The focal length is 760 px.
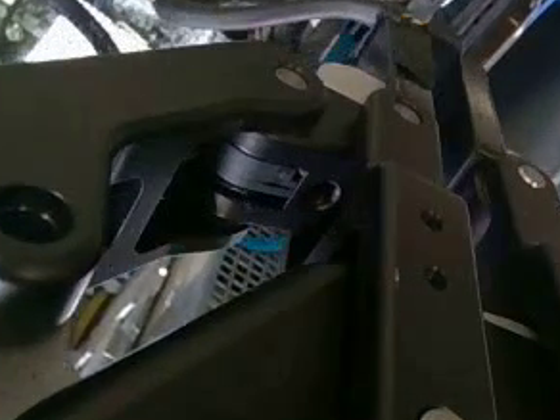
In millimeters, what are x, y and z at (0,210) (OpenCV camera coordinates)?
(-25, 0, 74)

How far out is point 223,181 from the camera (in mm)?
107

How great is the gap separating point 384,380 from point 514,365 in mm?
25

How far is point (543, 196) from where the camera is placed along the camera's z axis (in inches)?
4.58

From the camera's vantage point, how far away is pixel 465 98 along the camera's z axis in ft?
0.448

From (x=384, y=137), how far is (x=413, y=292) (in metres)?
0.034

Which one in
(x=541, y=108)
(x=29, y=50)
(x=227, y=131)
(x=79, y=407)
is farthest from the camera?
(x=29, y=50)

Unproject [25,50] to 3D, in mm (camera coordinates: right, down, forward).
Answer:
(-120, -77, 378)

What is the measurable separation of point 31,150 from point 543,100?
0.793ft

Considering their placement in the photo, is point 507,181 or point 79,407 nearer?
point 79,407

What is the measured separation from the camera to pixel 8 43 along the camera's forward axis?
37.7 cm

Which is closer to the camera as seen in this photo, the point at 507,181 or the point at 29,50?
the point at 507,181

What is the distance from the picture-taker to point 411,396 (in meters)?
0.068

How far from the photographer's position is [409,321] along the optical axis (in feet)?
0.247

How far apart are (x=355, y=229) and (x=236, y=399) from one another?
0.029 m

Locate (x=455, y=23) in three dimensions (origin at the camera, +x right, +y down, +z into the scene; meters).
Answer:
(0.053, -0.056, 0.222)

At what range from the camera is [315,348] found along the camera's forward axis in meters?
0.079

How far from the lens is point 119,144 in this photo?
8.7 centimetres

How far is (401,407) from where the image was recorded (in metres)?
0.067

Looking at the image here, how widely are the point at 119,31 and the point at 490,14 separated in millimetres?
204

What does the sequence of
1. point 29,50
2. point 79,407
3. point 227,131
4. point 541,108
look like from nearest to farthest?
point 79,407 < point 227,131 < point 541,108 < point 29,50
